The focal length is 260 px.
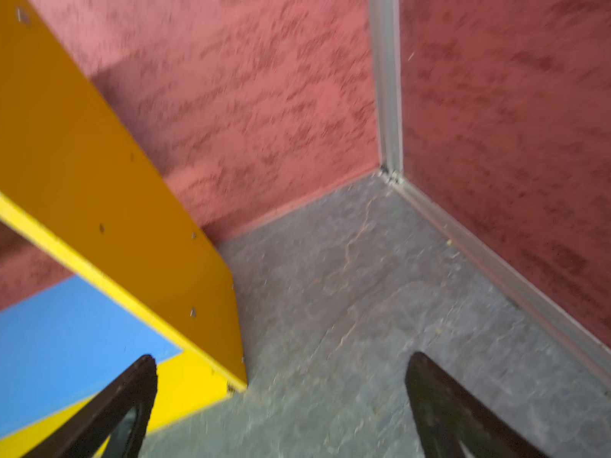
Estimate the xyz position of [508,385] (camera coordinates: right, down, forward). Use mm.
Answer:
(209, 151, 296)

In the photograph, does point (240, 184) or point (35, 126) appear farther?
point (240, 184)

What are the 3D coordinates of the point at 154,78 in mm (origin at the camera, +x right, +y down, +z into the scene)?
(-233, -216, 367)

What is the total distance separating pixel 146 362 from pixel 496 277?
1.378 feet

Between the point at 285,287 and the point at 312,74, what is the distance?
349mm

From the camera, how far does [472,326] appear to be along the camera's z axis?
1.111ft

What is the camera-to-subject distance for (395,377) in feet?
1.056

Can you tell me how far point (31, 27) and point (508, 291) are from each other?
573 millimetres

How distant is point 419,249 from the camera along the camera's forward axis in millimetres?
428

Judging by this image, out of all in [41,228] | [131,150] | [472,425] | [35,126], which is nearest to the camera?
[472,425]

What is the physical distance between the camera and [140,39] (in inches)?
13.20

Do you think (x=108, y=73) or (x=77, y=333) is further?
(x=108, y=73)

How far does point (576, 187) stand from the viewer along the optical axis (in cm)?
29.3

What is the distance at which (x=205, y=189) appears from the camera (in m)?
0.501

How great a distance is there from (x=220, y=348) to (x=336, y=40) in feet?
1.563

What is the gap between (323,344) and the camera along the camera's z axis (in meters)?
0.366

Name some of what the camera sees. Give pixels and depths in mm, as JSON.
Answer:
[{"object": "shelf", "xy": [74, 178], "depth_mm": 182}]

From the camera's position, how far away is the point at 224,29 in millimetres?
365
